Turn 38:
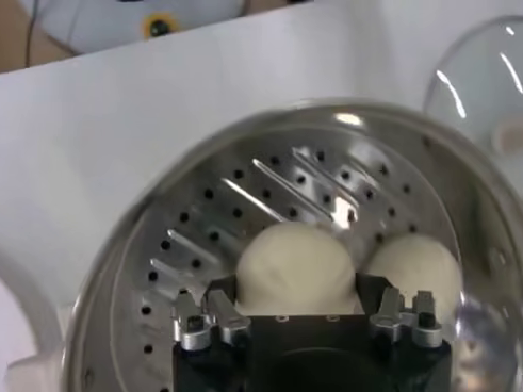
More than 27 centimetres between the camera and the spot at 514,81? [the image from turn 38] Yes.
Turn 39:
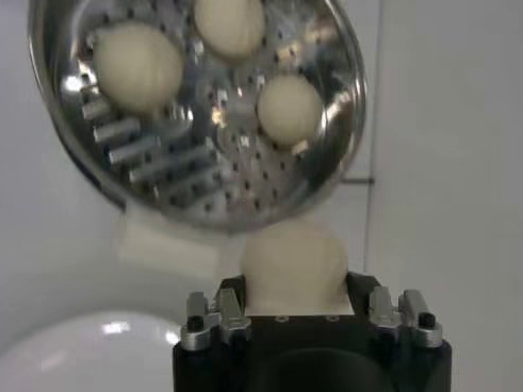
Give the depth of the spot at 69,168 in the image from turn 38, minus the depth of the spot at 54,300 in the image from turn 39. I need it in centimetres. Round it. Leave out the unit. -6
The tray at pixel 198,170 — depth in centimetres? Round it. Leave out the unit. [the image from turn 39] 36
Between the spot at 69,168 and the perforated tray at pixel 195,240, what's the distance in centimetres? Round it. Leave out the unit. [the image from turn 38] 20
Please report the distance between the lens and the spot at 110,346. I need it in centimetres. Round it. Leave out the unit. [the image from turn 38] 23
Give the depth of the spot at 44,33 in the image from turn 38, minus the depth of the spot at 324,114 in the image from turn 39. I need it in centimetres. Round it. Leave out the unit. 44
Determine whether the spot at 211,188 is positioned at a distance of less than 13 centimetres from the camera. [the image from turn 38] No.
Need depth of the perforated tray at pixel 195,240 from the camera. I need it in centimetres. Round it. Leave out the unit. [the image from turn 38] 25
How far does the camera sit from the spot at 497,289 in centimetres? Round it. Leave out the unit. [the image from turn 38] 25
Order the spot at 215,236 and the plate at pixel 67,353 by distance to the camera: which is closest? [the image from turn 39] spot at 215,236
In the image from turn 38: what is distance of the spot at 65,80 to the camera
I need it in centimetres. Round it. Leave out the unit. 36
